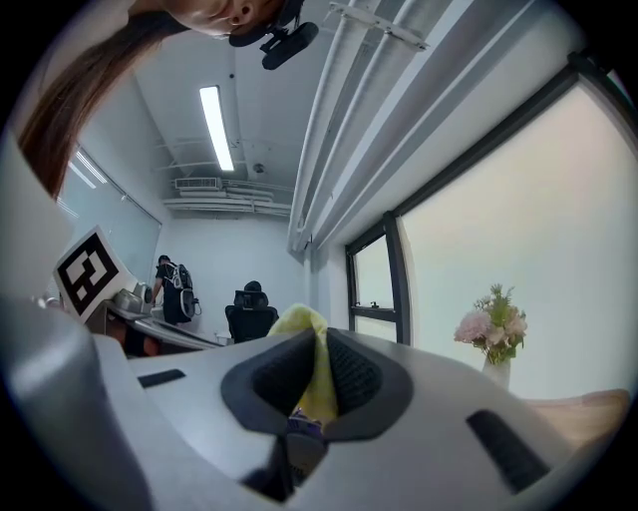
* **less depth (the cloth seen at [319, 371] vs the spot at pixel [265, 333]):** The cloth seen at [319, 371]
* **less depth (the spot at pixel [434, 141] vs the spot at pixel [211, 218]):** The spot at pixel [434, 141]
* **less depth (the spot at pixel [226, 173] vs the spot at pixel [454, 178]):** The spot at pixel [454, 178]
* **depth to the spot at pixel [318, 281]:** 265 cm
* **Euclidean the cloth seen at [319, 371]–the spot at pixel [318, 281]:** 258 cm
* **the spot at pixel [270, 157] distance from viewpoint:** 229 cm
* **3D dist the spot at pixel [265, 333] to the spot at pixel [211, 218]:** 292 cm
